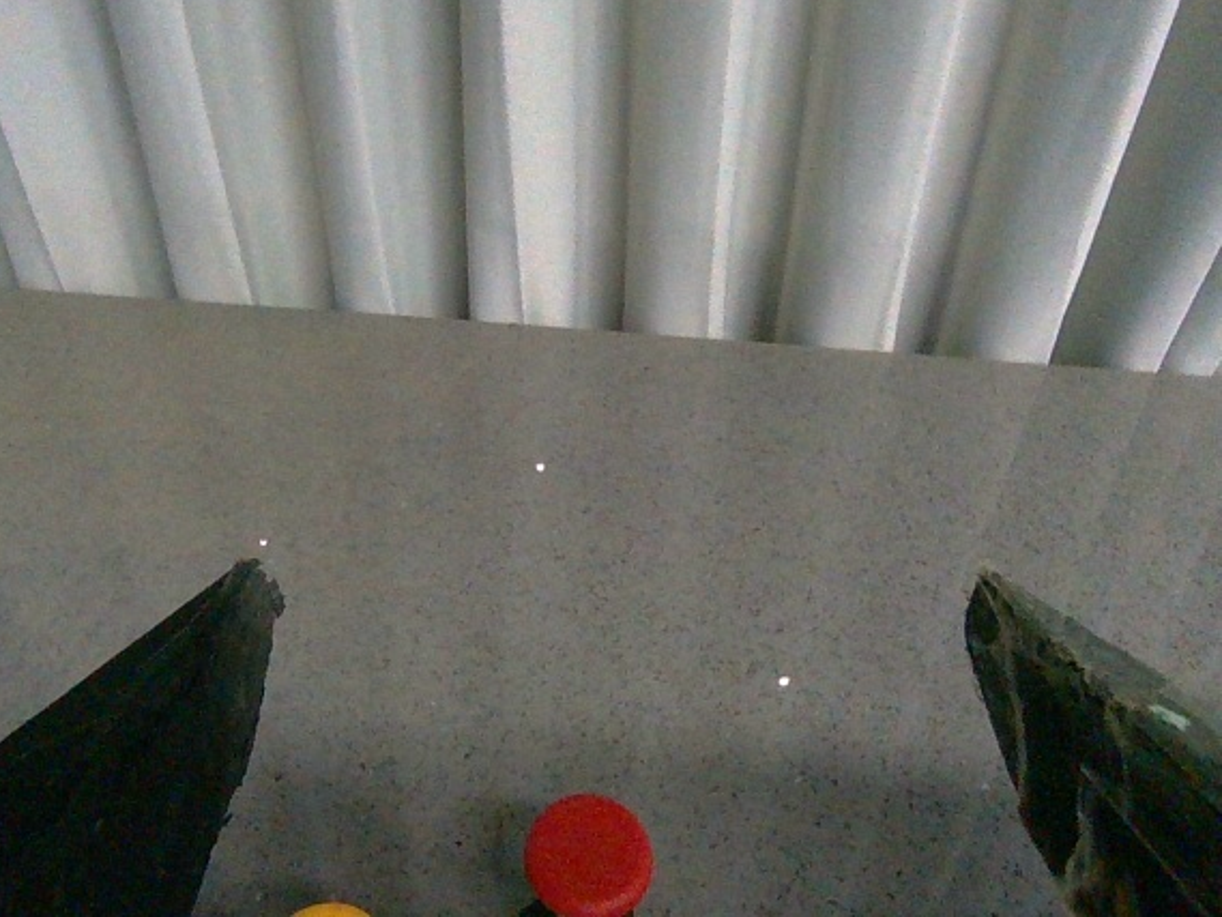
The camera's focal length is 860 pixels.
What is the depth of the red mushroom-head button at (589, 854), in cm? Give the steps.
True size ~ 3.8 cm
Edges: (522, 854), (653, 854)
Apparent size = 653 - 522 = 131 px
Distance from the camera = focal length * true size / apparent size = 860 * 3.8 / 131 = 24.9 cm
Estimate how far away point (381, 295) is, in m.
0.735
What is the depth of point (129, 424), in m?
0.598
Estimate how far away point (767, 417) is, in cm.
59.8
